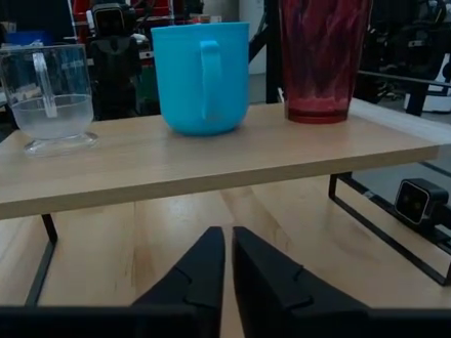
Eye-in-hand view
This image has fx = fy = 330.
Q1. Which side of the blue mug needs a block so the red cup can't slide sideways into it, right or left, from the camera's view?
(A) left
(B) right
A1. (B) right

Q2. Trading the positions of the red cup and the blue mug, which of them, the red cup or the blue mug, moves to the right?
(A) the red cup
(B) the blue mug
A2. (B) the blue mug

